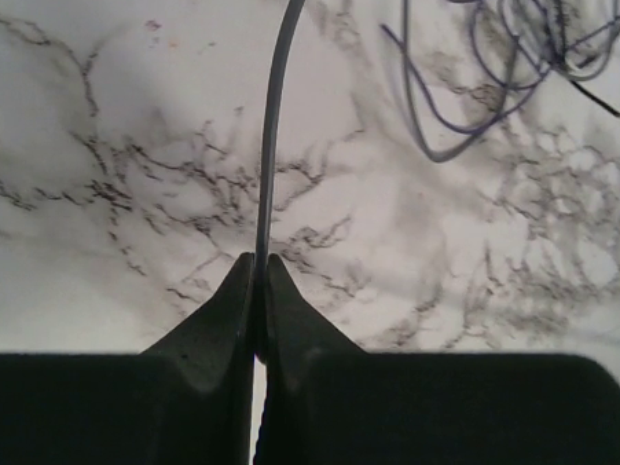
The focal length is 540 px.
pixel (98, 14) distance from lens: 13.9 centimeters
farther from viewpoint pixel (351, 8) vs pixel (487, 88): Pixel (487, 88)
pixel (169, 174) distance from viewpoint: 16.4 centimeters
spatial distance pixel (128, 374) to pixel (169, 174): 13.8 centimeters
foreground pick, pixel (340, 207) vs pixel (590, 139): Pixel (340, 207)
